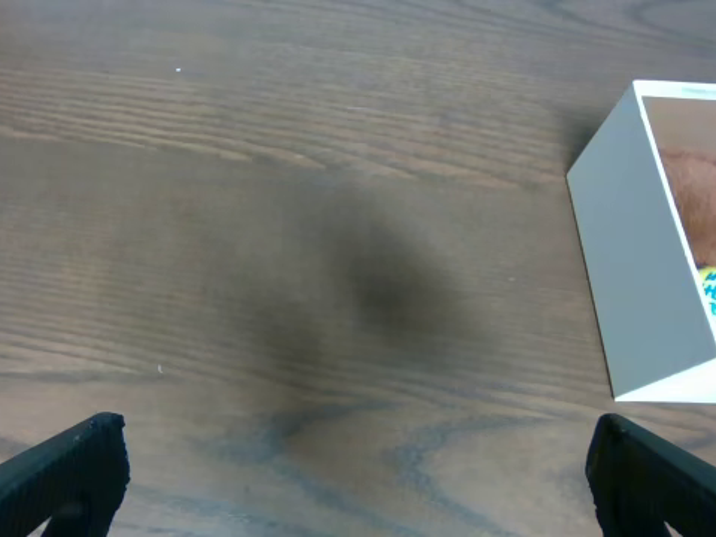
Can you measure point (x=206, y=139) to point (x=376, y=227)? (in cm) 16.2 centimetres.
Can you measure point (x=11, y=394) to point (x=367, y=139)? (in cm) 31.5 centimetres.
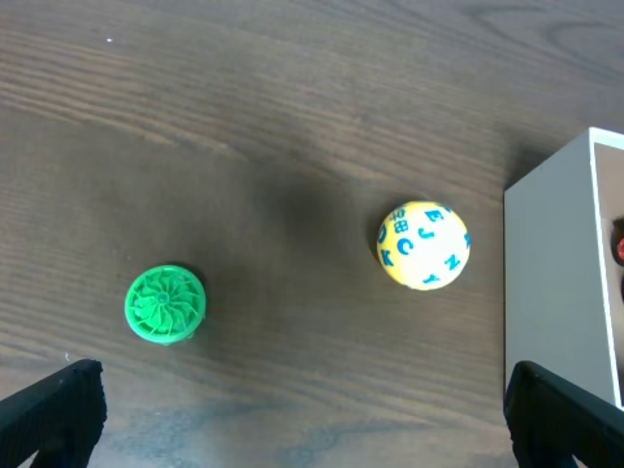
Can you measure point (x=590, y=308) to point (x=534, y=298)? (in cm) 5.7 centimetres.
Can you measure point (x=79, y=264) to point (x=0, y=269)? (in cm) 5.2 centimetres.
